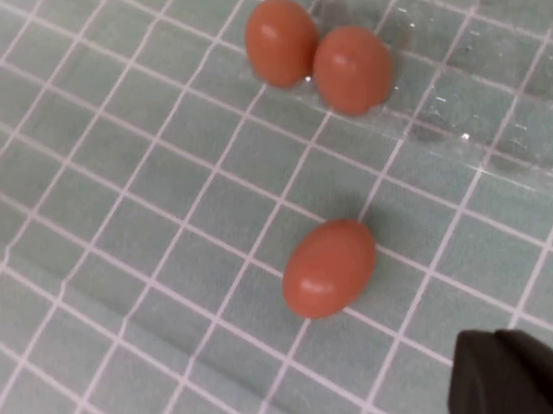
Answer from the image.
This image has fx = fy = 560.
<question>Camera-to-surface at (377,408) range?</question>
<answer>29.2 centimetres.</answer>
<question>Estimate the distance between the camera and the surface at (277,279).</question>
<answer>32.3 centimetres.</answer>
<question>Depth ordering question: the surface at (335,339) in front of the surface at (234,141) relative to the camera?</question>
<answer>Yes.</answer>
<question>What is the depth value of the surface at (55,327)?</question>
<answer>34.0 centimetres.</answer>
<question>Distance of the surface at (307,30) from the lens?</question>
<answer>31.7 centimetres.</answer>
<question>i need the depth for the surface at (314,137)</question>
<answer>34.6 centimetres.</answer>
